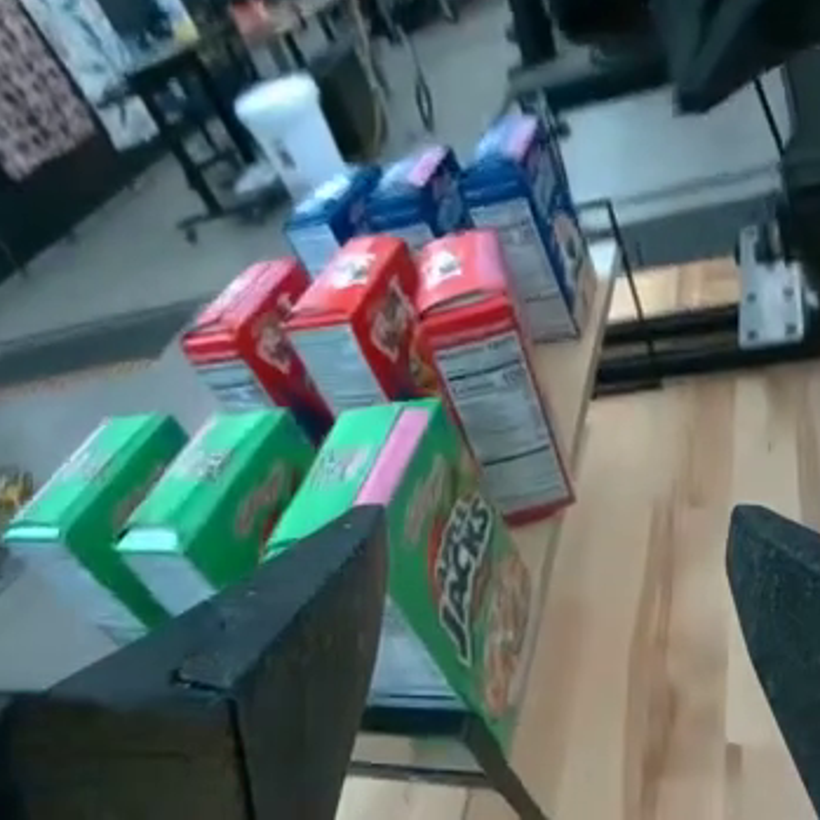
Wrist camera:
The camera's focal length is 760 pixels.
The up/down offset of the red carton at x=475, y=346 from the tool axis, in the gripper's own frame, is 3.1 cm down.
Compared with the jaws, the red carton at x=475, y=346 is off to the left.
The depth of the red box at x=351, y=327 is 35.5 cm.
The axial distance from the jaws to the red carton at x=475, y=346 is 21.1 cm.
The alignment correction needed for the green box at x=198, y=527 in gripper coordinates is 11.2 cm left and 7.4 cm down.
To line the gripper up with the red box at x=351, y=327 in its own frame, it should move 7.6 cm left and 3.2 cm down.
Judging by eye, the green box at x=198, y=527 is 26.3 cm from the camera.
